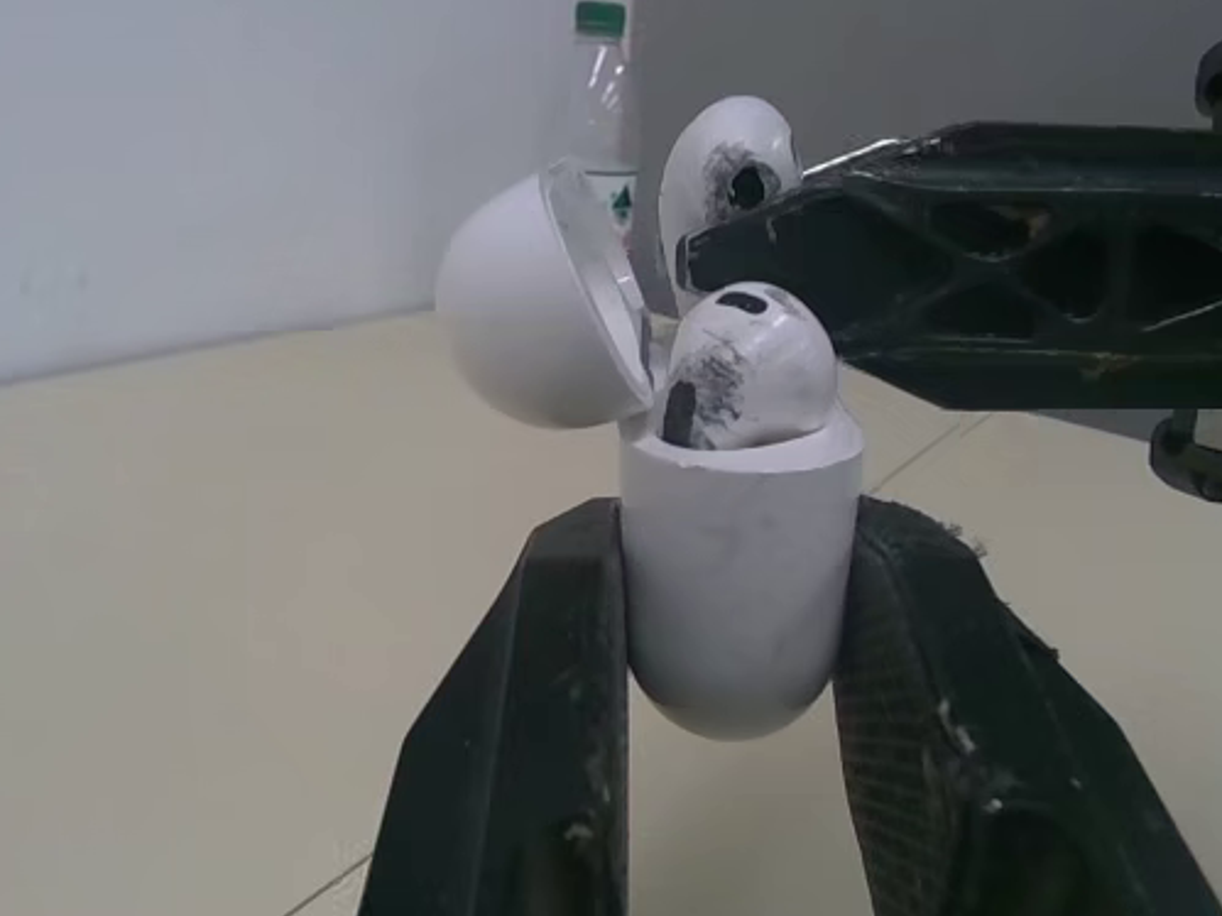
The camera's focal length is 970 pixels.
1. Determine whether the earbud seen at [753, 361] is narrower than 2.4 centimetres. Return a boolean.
True
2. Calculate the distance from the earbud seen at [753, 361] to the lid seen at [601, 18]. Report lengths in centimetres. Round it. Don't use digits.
Sixty centimetres
